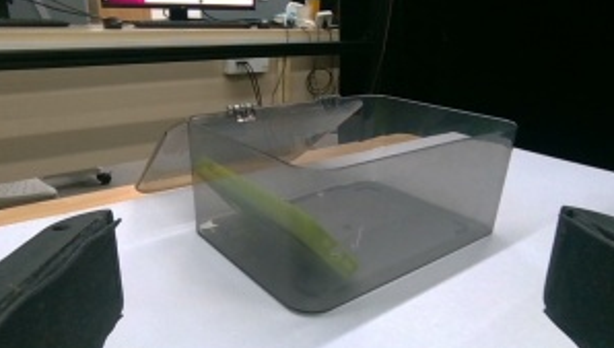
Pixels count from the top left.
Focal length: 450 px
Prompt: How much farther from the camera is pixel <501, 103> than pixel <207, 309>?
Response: 1217mm

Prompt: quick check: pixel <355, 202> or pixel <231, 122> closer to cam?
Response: pixel <355, 202>

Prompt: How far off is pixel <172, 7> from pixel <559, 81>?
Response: 1397mm

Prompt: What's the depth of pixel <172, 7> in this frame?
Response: 1777mm

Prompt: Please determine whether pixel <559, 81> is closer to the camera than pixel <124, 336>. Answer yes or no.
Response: no

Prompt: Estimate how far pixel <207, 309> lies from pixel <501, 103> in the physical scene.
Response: 1437mm

